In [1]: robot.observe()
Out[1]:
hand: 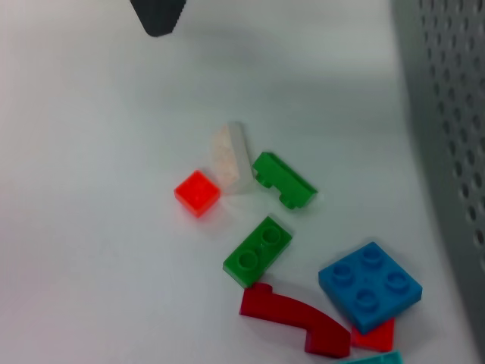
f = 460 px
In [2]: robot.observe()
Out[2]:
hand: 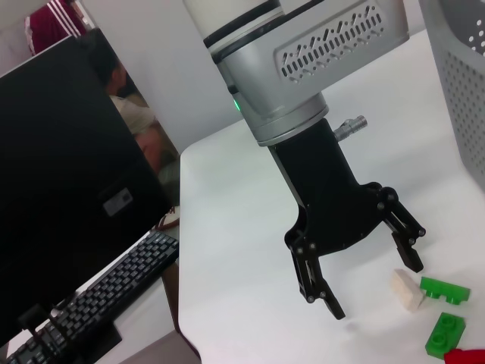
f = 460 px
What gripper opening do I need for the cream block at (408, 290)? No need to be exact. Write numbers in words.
nineteen millimetres
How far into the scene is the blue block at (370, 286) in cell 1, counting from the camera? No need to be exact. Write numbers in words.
one hundred ninety-nine millimetres
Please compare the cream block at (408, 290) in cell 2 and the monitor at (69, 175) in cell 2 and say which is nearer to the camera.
the cream block
